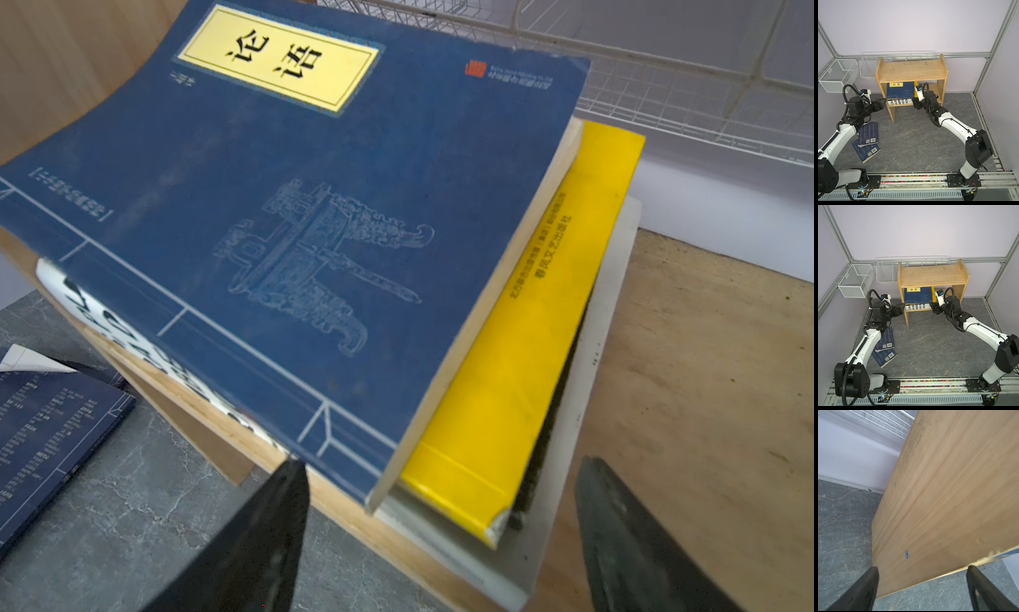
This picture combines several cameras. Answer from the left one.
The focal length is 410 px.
Verify: TCP axis passes within 0.63 in of the yellow book near column 533, row 352. Answer yes or no.
no
Tell me whether the navy book near column 294, row 215 is above or below the gripper axis in the wrist view, and how far. [inches]
up 1.5 in
How far into the scene is the yellow book near column 533, row 352, counting from the camera? [inches]
4.4 in
Which way should the end effector shift to line up with the navy book near column 294, row 215, left or right?
left
How much approach distance remains between the fingertips and the navy book near column 294, row 215? [inches]
2.5 in
